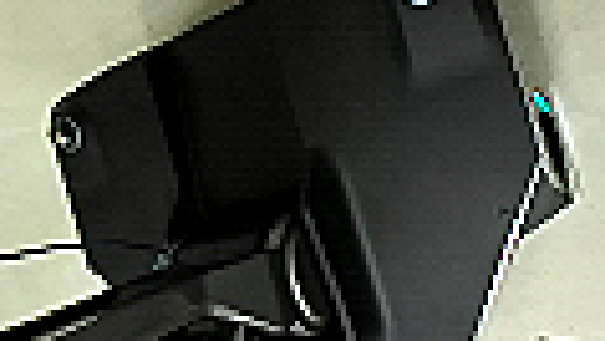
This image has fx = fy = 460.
**Question:** Is the spot at pixel <221, 216> at a shallower depth than the spot at pixel <38, 63>?
**Answer:** yes

**Question:** From the camera, how far is the spot at pixel <317, 302> in cm? Leave out the unit.
**Answer:** 46.7

**Question:** When you look at this picture and think about how far things are from the camera, which would you say is nearer, the spot at pixel <587, 155> or the spot at pixel <470, 185>?
**Answer:** spot at pixel <470, 185>

